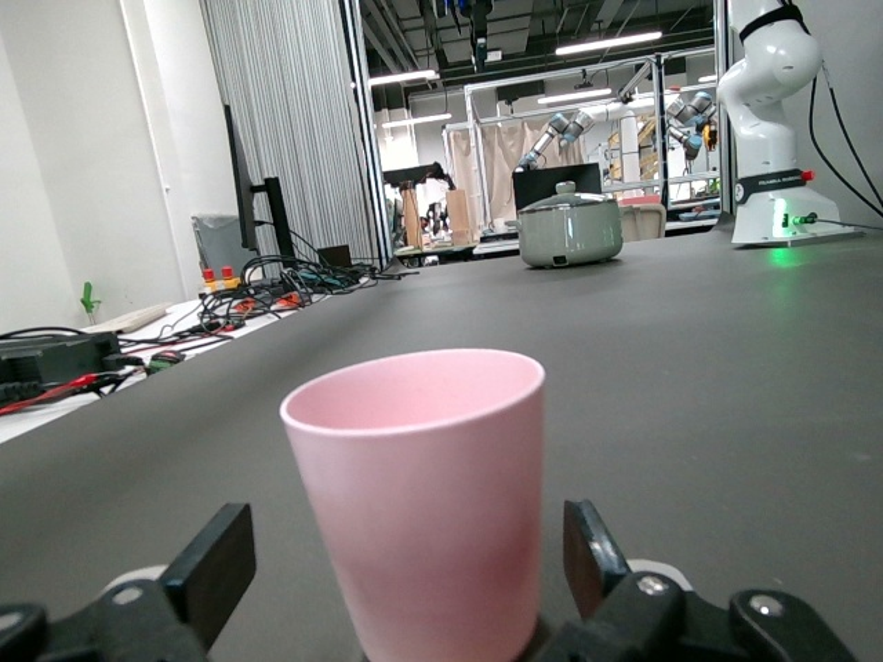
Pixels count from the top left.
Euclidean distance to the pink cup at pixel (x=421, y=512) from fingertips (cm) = 4.3
